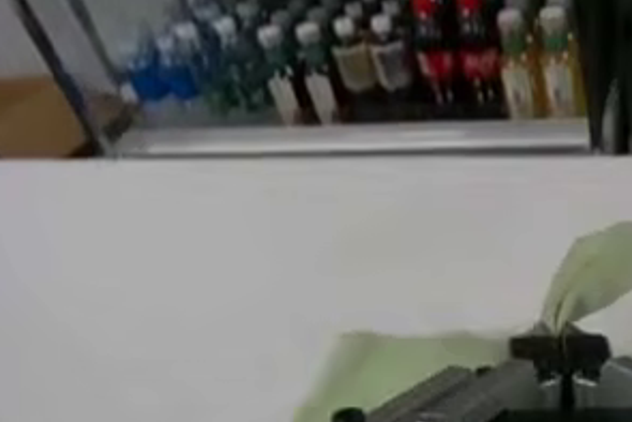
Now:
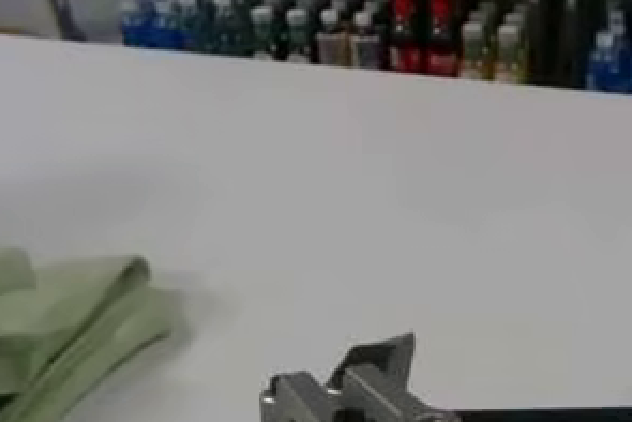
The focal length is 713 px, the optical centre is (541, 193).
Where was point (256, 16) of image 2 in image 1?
[264, 38]
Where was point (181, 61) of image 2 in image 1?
[69, 178]
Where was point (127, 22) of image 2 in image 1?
[131, 66]
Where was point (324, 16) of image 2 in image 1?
[338, 27]
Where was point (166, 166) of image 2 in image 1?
out of view
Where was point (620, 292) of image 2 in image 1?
out of view
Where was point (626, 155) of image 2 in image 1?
out of view
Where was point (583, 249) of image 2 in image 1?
out of view
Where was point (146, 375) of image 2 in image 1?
out of view
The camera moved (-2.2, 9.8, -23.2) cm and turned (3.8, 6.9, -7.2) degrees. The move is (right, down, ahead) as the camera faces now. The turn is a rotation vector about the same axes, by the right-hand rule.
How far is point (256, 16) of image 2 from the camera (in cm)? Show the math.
In image 1: (264, 38)
Lens distortion: small
Without the rotation = (264, 38) rotated by (-3.8, -6.9, 7.2) degrees = (185, 40)
Parallax in x = 185 - 256 = -71 px
Pixels from centre = 185 - 541 = -356 px
Depth = (focal length * move right - pixels from centre * move ahead) / parallax = (713 * (-2.2) - (-356) * (-23.2)) / (-71) = (-1568.6 - 8259.2) / (-71) = -9827.8 / (-71) = 138.4 cm
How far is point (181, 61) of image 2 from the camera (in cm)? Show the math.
In image 1: (69, 178)
Lens distortion: small
Without the rotation = (69, 178) rotated by (-3.8, -6.9, 7.2) degrees = (-61, 156)
Parallax in x = -61 - 181 = -242 px
Pixels from centre = -61 - 541 = -602 px
Depth = (focal length * move right - pixels from centre * move ahead) / parallax = (713 * (-2.2) - (-602) * (-23.2)) / (-242) = (-1568.6 - 13966.4) / (-242) = -15535 / (-242) = 64.2 cm
